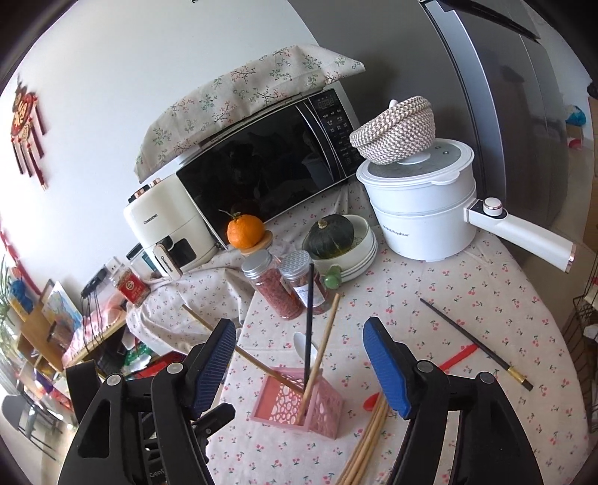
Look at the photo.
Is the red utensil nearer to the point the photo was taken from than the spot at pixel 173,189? yes
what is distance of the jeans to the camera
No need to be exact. I can't find the jeans in this picture.
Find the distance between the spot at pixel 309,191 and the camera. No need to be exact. 23 inches
